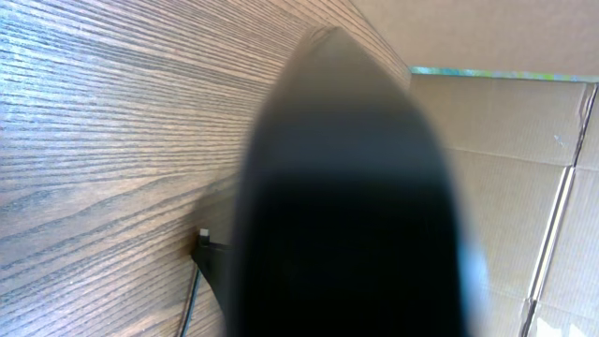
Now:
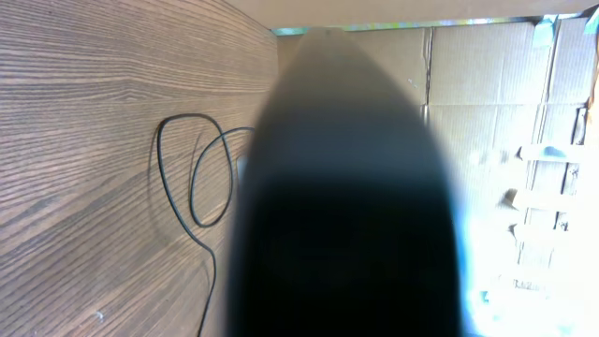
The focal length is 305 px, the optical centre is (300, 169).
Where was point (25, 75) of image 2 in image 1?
[258, 75]
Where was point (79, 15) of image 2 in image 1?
[294, 36]
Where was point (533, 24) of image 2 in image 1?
out of view
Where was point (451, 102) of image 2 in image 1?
out of view
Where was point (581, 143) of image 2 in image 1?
out of view
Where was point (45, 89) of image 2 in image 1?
[264, 87]
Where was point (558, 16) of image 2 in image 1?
out of view
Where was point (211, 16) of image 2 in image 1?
[370, 48]
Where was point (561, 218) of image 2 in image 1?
out of view
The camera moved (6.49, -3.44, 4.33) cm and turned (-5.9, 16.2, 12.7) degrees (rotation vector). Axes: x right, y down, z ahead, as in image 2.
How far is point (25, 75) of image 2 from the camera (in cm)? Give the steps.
Same point in image 1: (258, 75)
Lens distortion: small
Without the rotation = (258, 75) rotated by (5.9, -16.2, -12.7) degrees = (134, 52)
Parallax in x = 134 − 25 = 109 px
Pixels from centre = 134 − 300 = -166 px
Depth = (focal length × move right − pixels from centre × move ahead) / parallax = (305 × 6.49 − (-166) × 4.33) / 109 = (1979.45 − (-718.78)) / 109 = 2698.23 / 109 = 24.8 cm
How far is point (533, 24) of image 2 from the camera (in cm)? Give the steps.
Same point in image 1: out of view, so can't triangulate
Depth ≈ 75.4 cm
